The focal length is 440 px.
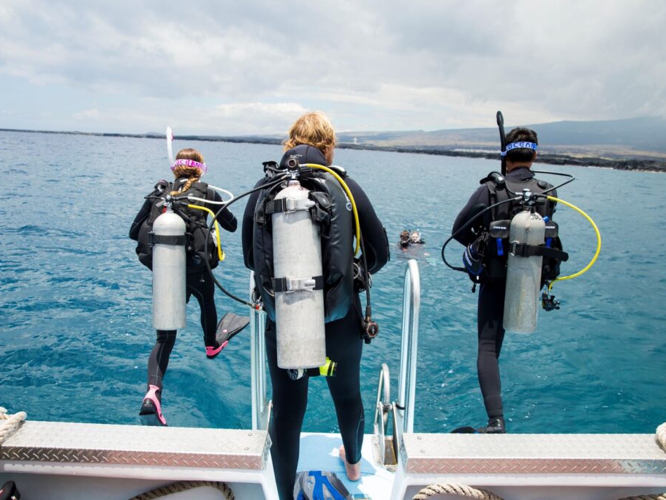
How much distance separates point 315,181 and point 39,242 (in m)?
11.6

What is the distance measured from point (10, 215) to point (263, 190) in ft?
51.4

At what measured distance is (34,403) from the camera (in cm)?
436

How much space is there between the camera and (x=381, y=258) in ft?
7.91

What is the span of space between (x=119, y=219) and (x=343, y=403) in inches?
563

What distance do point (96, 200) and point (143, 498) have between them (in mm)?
19279

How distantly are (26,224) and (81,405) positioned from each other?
434 inches

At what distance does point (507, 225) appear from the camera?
301cm

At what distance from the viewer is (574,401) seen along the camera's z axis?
513 cm

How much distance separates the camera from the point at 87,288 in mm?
7869

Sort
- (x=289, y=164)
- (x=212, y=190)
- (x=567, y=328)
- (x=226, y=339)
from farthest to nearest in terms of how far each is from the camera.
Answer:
(x=567, y=328) → (x=226, y=339) → (x=212, y=190) → (x=289, y=164)

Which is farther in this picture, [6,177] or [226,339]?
[6,177]

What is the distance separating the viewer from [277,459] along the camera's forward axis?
7.64ft

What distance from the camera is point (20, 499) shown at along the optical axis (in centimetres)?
171

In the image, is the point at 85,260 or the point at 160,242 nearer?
the point at 160,242

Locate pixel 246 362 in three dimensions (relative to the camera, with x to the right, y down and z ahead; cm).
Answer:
(-113, 146, 564)

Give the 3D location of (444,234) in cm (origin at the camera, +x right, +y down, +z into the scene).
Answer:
(403, -56, 1600)

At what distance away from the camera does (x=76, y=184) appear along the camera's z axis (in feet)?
76.8

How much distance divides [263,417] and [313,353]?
112cm

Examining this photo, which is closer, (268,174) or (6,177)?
(268,174)

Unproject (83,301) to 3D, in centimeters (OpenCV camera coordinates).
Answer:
(-417, 87, 718)

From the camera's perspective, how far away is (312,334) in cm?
191

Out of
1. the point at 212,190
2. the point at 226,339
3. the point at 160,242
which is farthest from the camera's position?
the point at 226,339
